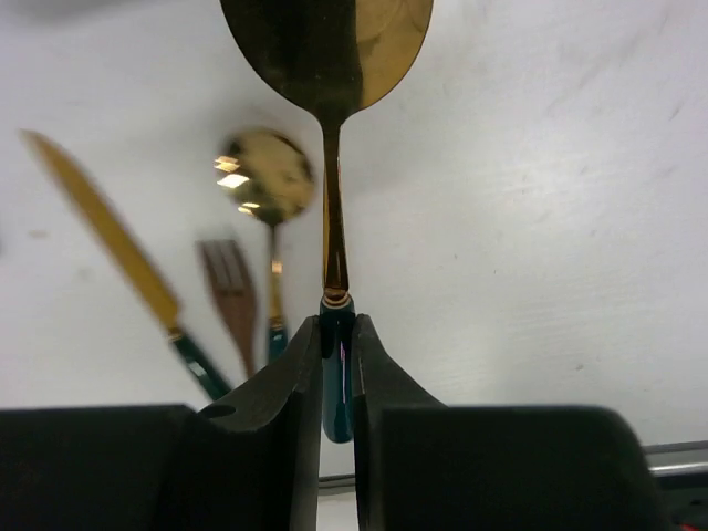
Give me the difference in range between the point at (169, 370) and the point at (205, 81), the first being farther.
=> Roughly 8.2 cm.
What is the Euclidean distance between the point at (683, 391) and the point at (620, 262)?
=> About 10.0 cm, straight-line.
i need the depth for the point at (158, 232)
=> Looks like 20.0 cm.
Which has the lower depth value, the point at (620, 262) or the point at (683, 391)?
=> The point at (620, 262) is nearer.
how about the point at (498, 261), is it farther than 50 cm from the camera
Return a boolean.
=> False
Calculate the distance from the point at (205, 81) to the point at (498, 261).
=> It comes to 14.5 cm.
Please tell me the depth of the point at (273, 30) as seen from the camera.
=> I'd estimate 10.5 cm.
